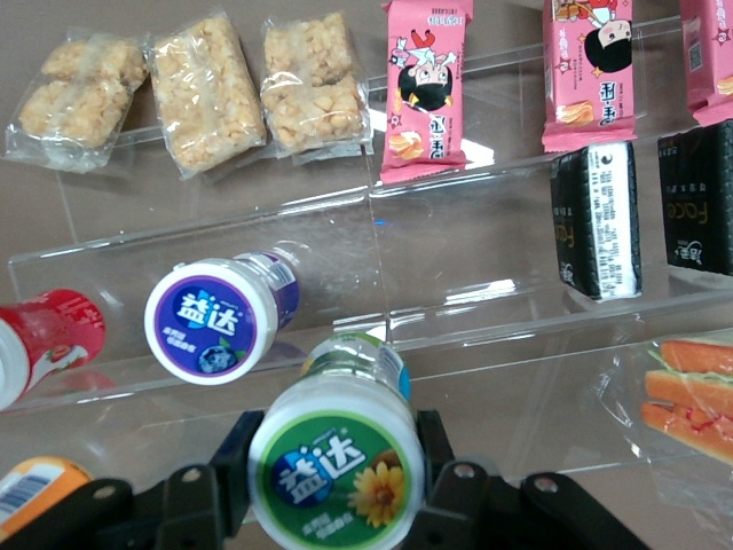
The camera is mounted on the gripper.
If the camera turned away from the small black packet @ x=591, y=178 by mistake, from which edge of the view would the small black packet @ x=591, y=178 leave, right or left?

right

If someone looks at this photo as it is, which side, left or right, should they search for the sandwich @ x=691, y=409?

right

